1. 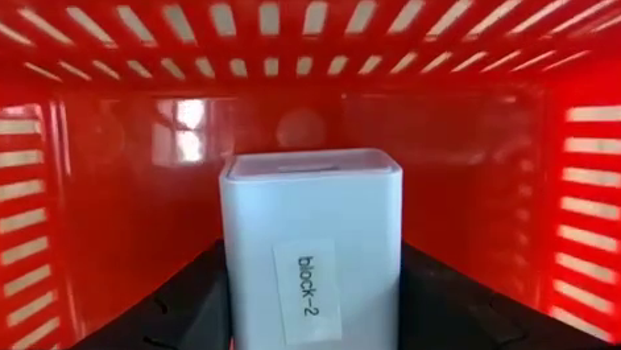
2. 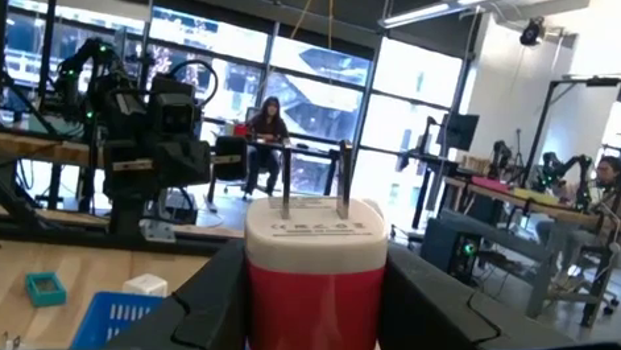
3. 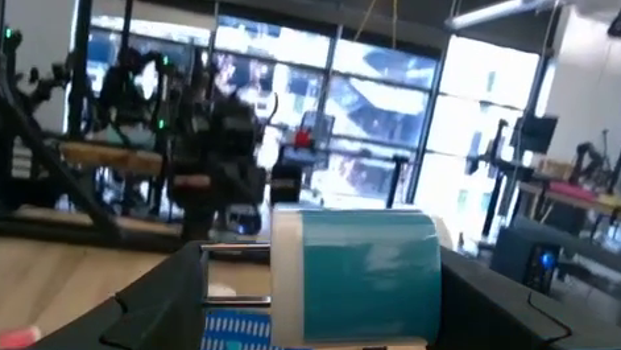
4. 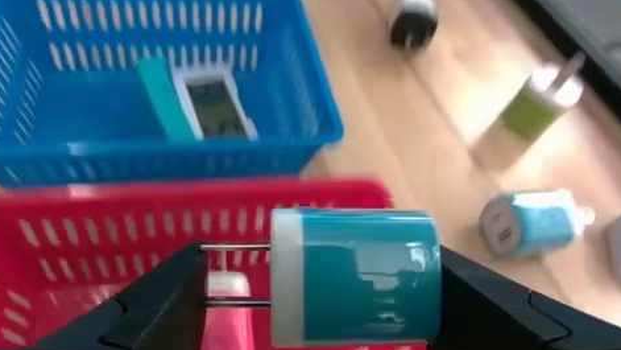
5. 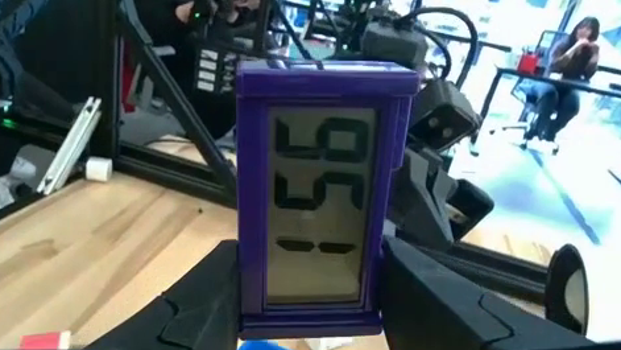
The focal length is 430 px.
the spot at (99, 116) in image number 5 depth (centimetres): 60.3
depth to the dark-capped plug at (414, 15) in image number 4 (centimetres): 30.4
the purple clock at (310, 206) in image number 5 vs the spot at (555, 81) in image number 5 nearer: purple clock at (310, 206) in image number 5
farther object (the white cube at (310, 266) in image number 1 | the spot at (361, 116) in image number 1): spot at (361, 116) in image number 1
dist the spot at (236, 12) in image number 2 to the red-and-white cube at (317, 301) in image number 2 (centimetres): 445.0
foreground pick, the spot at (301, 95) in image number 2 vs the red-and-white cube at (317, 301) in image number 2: red-and-white cube at (317, 301) in image number 2
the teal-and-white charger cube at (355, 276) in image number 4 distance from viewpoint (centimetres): 8.4
